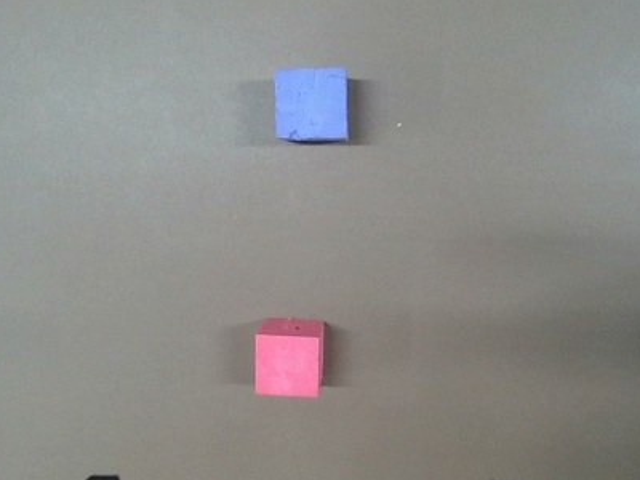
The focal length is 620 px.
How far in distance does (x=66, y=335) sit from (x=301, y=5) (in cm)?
40.4

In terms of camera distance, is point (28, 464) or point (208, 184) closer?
point (208, 184)

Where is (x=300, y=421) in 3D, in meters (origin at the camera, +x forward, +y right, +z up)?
(0.640, -0.021, -0.190)

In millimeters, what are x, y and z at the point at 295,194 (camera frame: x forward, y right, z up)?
(612, -24, 44)

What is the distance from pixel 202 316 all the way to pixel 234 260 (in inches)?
2.66

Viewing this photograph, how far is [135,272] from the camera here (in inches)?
24.92

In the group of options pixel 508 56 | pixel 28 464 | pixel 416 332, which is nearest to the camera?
pixel 508 56

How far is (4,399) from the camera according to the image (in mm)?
660

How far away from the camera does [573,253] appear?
1.964ft

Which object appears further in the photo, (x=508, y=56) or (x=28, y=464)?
(x=28, y=464)

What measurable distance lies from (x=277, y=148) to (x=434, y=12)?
7.57 inches

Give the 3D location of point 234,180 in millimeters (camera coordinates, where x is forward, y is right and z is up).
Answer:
(615, -83, 58)

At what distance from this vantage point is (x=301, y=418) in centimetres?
63.9

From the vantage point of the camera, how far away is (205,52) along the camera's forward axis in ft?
1.97

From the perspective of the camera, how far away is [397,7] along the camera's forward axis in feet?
1.92

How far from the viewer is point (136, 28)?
1.981 ft

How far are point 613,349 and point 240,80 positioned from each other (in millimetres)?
453

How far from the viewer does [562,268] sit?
0.60 m

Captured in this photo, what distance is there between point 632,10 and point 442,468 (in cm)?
48.2

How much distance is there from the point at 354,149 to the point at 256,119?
98mm

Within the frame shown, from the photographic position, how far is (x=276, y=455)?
2.121ft

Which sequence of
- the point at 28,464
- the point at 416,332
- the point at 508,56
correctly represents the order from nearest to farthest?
the point at 508,56 → the point at 416,332 → the point at 28,464
